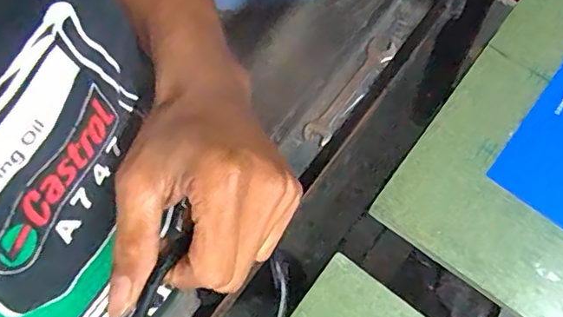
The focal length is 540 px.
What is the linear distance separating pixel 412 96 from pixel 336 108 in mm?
84

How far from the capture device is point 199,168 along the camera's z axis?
0.788 feet

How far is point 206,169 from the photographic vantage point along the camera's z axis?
0.785 feet

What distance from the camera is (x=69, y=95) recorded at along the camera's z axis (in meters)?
0.268

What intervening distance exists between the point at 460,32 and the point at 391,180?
183mm

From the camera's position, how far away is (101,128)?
11.29 inches

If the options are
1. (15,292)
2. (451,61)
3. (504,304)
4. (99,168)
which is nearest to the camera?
(15,292)

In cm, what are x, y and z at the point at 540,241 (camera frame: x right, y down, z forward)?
(25.0, 7.9, 50.3)

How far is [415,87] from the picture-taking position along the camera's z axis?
56.5 centimetres

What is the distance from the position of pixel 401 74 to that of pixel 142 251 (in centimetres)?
39.9

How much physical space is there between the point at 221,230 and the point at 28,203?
9.7 centimetres

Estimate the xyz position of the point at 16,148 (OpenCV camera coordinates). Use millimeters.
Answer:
(-115, -5, 246)

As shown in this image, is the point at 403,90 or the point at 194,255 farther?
the point at 403,90

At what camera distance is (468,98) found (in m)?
0.559

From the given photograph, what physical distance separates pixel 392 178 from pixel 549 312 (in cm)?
18.7

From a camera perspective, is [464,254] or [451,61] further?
[451,61]

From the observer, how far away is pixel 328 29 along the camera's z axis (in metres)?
1.502

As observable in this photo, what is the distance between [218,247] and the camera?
0.235 meters

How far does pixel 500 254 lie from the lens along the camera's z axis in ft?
1.653

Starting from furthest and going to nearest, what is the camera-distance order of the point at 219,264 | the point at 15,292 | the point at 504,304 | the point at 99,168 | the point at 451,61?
the point at 451,61, the point at 504,304, the point at 99,168, the point at 15,292, the point at 219,264

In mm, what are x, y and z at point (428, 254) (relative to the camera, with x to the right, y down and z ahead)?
(142, 91, 515)

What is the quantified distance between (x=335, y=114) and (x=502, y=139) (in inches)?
6.87
